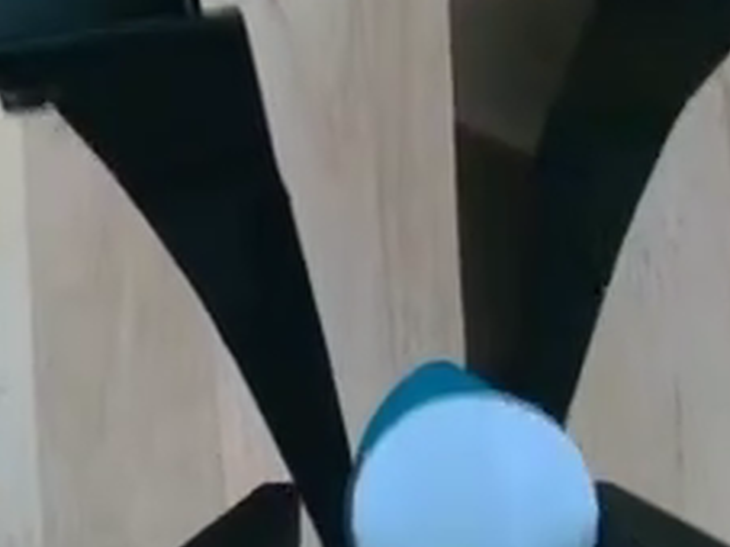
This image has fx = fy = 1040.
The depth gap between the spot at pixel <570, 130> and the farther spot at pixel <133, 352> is 6.2 inches.
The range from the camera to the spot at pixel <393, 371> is 10.6 inches.
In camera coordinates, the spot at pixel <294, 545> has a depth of 3.6 inches.
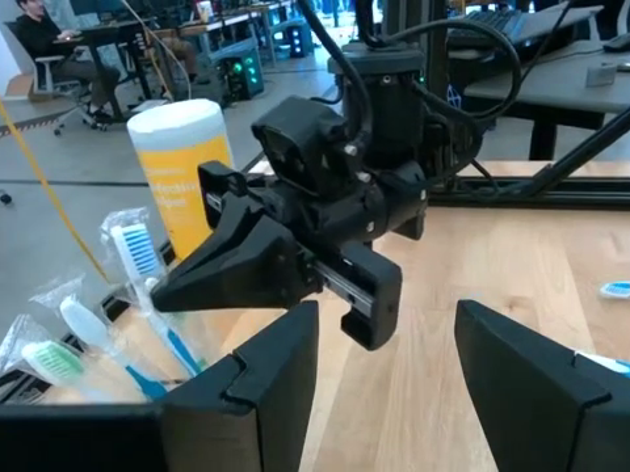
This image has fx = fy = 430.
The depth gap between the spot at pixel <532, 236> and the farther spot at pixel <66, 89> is 163.2 inches.
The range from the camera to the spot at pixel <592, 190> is 23.8 inches.
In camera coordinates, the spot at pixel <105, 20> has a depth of 167.0 inches.
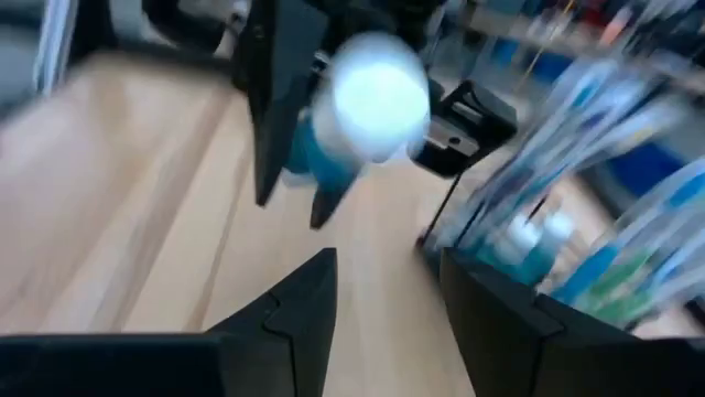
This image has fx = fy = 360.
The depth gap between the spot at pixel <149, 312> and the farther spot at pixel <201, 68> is 10.5 inches.
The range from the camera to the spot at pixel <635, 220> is 7.7 inches.
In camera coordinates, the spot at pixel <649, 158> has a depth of 102.9 inches.
